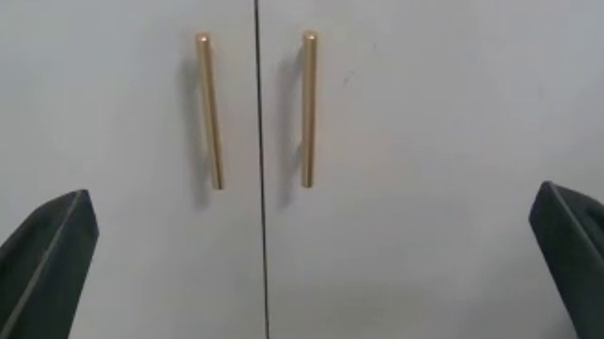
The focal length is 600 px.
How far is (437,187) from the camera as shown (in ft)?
1.89

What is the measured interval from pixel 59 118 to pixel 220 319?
0.30 m

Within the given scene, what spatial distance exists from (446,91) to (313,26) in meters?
0.13

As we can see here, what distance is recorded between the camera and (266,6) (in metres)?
0.45

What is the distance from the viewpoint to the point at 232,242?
1.949 ft

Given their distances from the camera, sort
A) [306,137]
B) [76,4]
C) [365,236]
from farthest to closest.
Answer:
1. [365,236]
2. [306,137]
3. [76,4]

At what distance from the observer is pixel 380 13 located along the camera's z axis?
46.0 centimetres

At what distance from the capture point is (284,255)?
61.3 centimetres

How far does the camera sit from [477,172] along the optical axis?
57.1cm

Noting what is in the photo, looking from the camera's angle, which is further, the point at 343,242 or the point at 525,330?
the point at 525,330

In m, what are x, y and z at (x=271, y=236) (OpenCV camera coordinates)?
(-0.032, 0.068, 0.596)

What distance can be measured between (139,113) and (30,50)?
9.3cm

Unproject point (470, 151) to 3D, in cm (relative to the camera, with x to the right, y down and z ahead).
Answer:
(15.1, -1.4, 55.4)

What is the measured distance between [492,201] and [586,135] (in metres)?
0.10

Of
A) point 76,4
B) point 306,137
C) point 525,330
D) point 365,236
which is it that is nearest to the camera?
point 76,4

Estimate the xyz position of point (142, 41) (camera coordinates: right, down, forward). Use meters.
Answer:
(-0.121, -0.095, 0.454)

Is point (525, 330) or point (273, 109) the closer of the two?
point (273, 109)

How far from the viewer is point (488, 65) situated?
19.66 inches

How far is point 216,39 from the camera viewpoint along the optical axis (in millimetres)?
459

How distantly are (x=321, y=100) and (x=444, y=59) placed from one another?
0.336ft

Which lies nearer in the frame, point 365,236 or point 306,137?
point 306,137

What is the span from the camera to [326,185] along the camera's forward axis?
1.839ft

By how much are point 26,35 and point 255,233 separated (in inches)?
10.63
